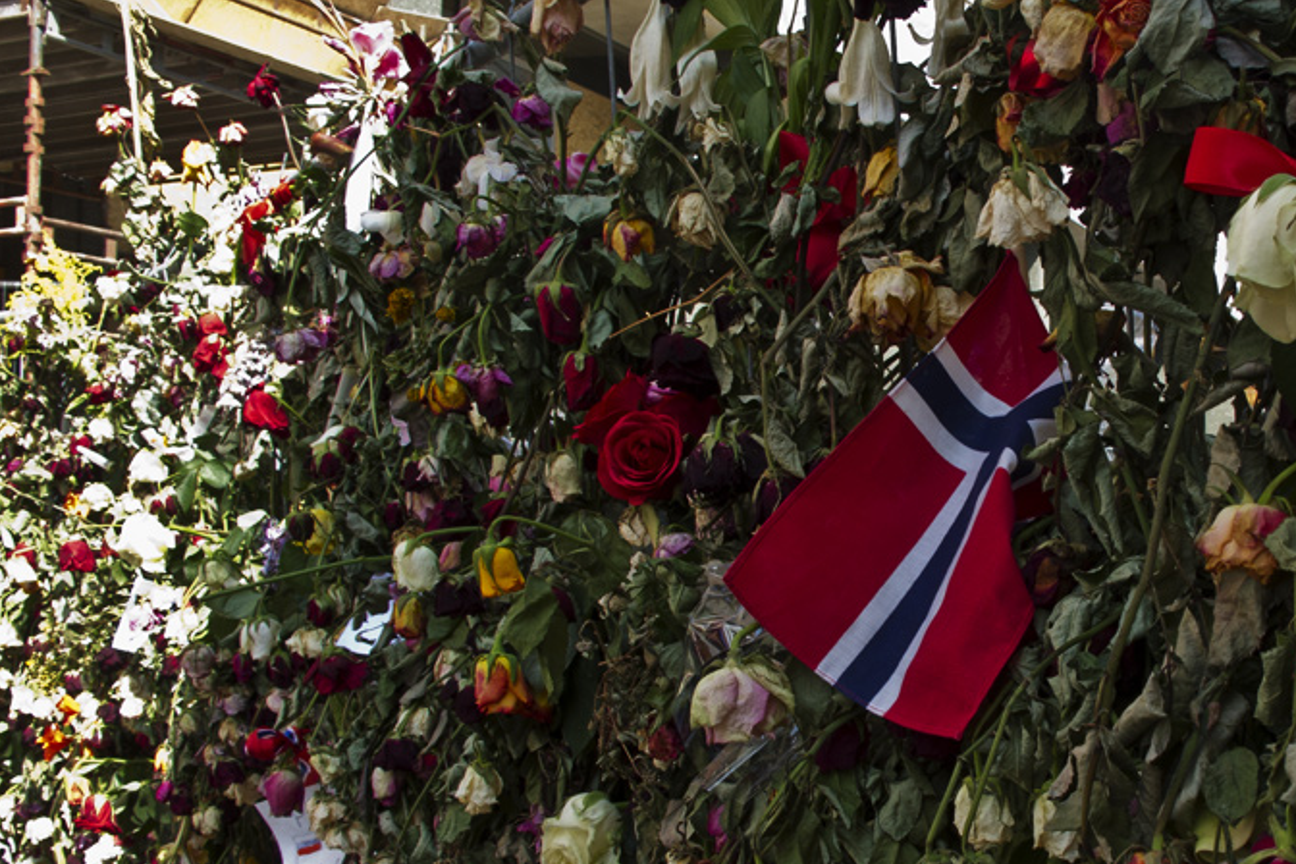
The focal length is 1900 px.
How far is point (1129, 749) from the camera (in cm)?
107.8
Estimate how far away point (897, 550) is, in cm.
120.7
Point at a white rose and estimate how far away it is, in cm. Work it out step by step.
Pixel: (1279, 257)
Endpoints: (1275, 174), (1285, 340)
Span in the image = sqrt((1285 - 1275)**2 + (340 - 174)**2) = 166 px
Real span ~ 8.3 cm
Distance = focal length * real span / span in the image = 1900 * 8.3 / 166 = 95.0 cm
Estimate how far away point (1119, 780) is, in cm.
107.7
